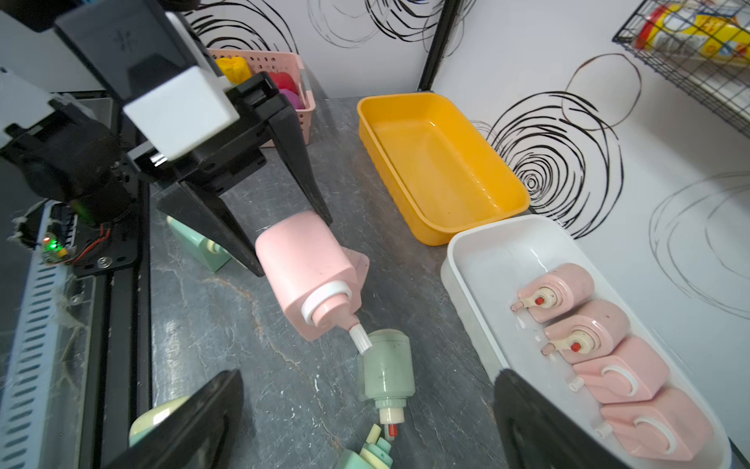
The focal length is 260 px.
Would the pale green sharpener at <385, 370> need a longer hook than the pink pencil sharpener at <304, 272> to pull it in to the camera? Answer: Yes.
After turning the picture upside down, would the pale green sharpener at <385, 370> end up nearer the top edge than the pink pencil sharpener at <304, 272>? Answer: Yes.
